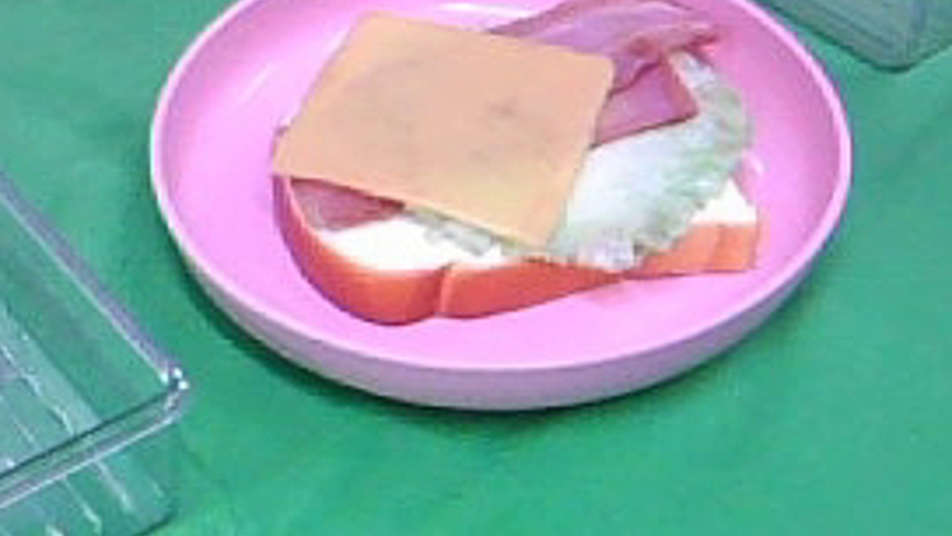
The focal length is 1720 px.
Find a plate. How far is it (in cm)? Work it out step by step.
Position in the image: (600, 345)
Endpoints: (152, 169), (848, 169)
Size in the image = 848 - 152 = 696 px
Actual size ≈ 20.7 cm
Depth = focal length × actual size / size in the image = 1720 × 20.7 / 696 = 51.2 cm
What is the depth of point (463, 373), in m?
0.467
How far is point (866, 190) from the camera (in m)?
0.550
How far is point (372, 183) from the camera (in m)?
0.507
